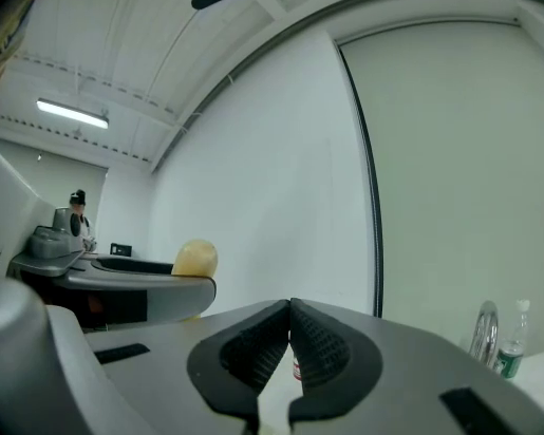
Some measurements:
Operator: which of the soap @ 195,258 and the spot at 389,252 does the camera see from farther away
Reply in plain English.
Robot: Given the soap @ 195,258 and the spot at 389,252, the farther one from the lens is the spot at 389,252.
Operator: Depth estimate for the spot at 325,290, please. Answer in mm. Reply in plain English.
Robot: From where the picture was taken, the spot at 325,290 is about 435 mm away.
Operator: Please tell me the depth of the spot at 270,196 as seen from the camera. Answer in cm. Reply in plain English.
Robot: In this image, the depth of the spot at 270,196 is roughly 66.8 cm.
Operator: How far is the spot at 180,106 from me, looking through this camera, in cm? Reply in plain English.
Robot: In this image, the depth of the spot at 180,106 is roughly 192.2 cm.
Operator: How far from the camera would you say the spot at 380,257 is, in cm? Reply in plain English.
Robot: The spot at 380,257 lies at roughly 48.9 cm from the camera.
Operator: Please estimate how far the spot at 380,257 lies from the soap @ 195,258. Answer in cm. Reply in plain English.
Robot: The spot at 380,257 and the soap @ 195,258 are 59.3 cm apart.
